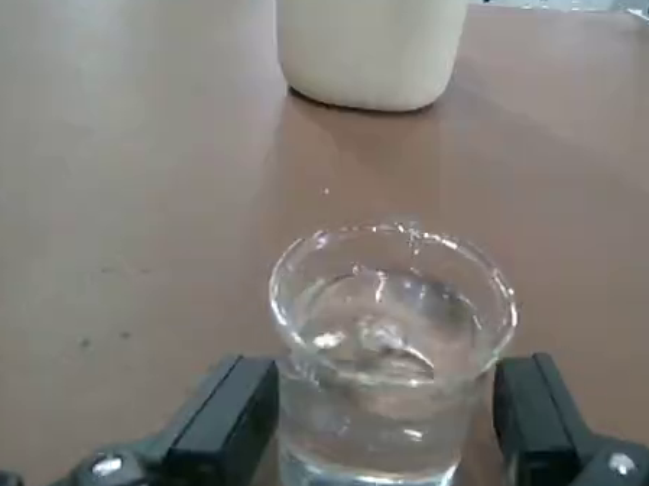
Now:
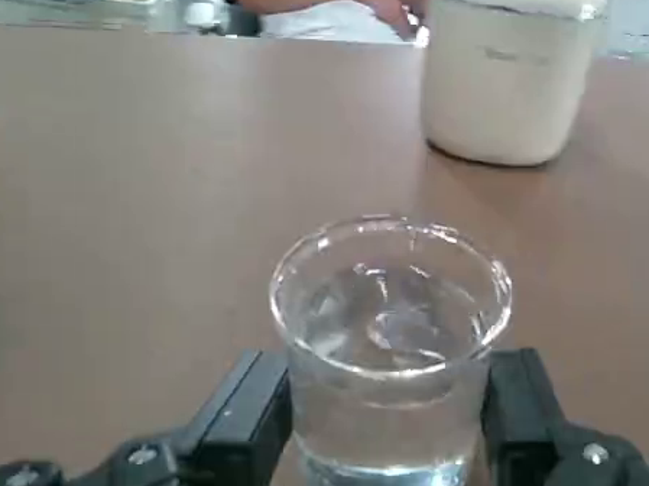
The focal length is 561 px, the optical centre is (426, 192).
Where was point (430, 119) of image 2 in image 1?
[287, 57]
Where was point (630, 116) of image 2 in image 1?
[522, 61]
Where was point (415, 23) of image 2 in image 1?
out of view
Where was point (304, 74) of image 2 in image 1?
[146, 17]
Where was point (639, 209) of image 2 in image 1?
[530, 154]
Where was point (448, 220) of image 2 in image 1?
[306, 174]
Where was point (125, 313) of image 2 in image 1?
out of view
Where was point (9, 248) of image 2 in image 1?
out of view
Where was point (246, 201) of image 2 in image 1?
[37, 161]
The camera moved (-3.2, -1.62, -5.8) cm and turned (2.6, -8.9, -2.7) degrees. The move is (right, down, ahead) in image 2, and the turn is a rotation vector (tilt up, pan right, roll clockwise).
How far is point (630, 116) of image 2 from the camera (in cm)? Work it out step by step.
Same point in image 1: (522, 61)
Lens distortion: small
Corrected for the turn = (522, 61) rotated by (-2.6, 8.9, 2.7) degrees = (619, 90)
Parallax in y = 90 - 116 = -26 px
Pixels from centre = 90 - 192 = -102 px
Depth = (focal length * move down - pixels from centre * move ahead) / parallax = (561 * (-1.62) - (-102) * (-5.8)) / (-26) = (-908.82 - 591.6) / (-26) = -1500.42 / (-26) = 57.7 cm
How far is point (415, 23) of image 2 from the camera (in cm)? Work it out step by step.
Same point in image 1: out of view, so can't triangulate
Depth by eye: about 134.3 cm
